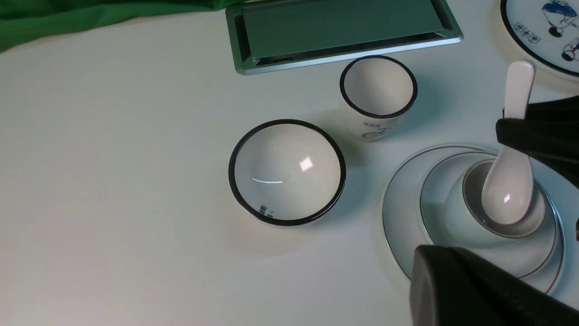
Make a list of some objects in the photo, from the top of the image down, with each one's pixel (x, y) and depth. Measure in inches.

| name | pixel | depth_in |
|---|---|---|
| white plate with black rim | [547, 31] | 21.3 |
| green metal tray | [277, 35] | 21.3 |
| white cup with black rim | [377, 91] | 17.6 |
| white bowl with black rim | [288, 172] | 17.1 |
| white cup with black rim | [465, 220] | 13.7 |
| white plate with black rim | [404, 229] | 16.3 |
| white plate with black rim | [534, 256] | 15.9 |

